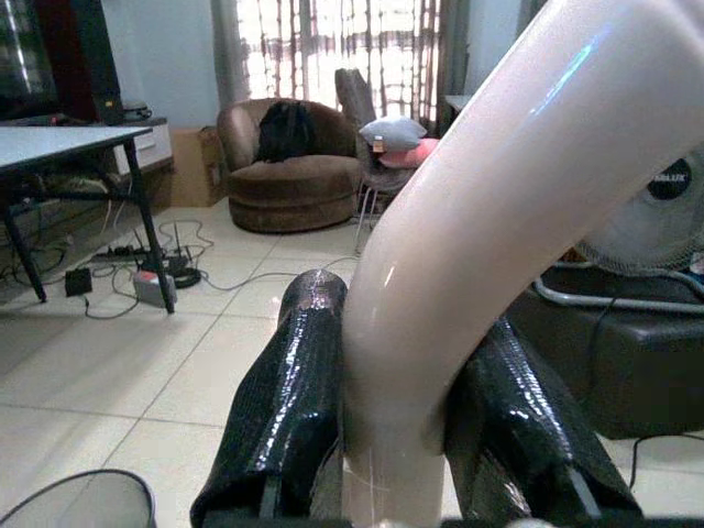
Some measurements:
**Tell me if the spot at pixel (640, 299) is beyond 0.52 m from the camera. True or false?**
True

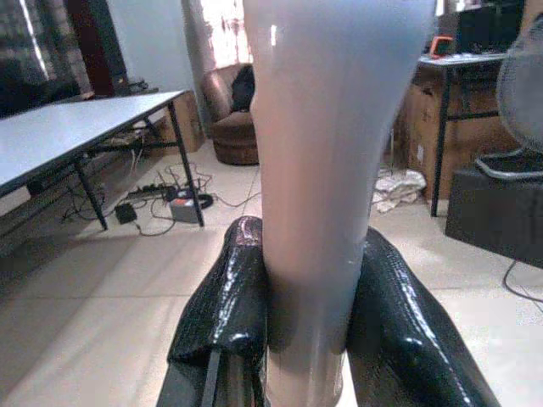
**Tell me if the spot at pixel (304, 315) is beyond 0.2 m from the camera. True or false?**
False

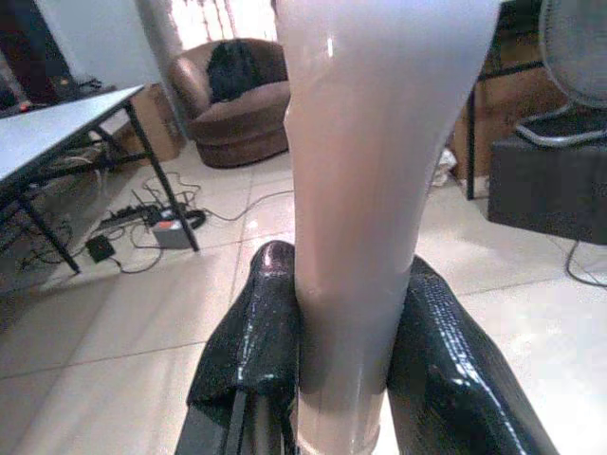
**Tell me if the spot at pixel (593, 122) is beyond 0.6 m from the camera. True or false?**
True

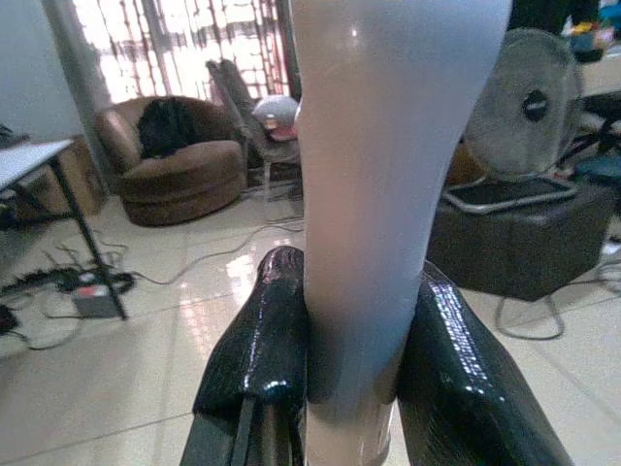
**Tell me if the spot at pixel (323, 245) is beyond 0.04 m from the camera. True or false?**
True

